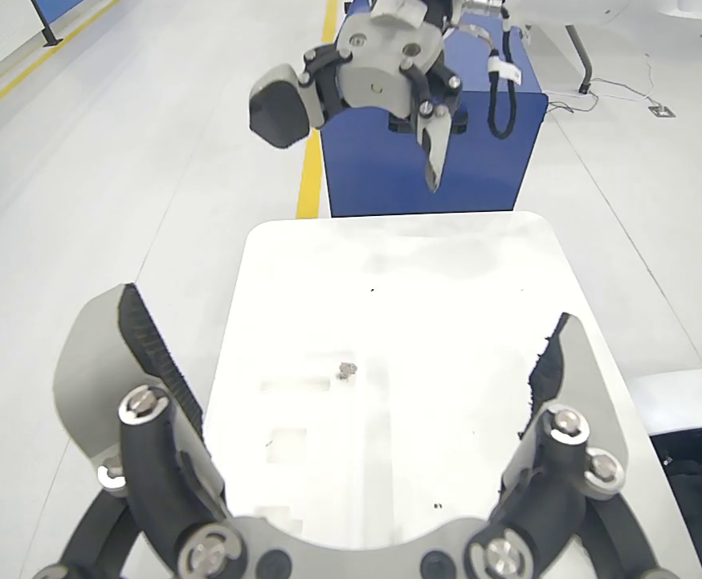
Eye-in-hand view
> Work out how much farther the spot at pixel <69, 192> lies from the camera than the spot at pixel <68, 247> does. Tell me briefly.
The spot at pixel <69, 192> is farther by 0.8 ft.
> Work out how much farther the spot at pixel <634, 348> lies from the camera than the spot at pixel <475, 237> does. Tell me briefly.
The spot at pixel <634, 348> is farther by 1.7 ft.
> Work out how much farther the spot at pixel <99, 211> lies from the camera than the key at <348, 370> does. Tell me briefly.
The spot at pixel <99, 211> is farther by 4.2 ft.
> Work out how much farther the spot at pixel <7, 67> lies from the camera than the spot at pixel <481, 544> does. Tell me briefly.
The spot at pixel <7, 67> is farther by 9.7 ft.
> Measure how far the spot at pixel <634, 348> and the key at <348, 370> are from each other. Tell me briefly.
The distance is about 4.0 ft.
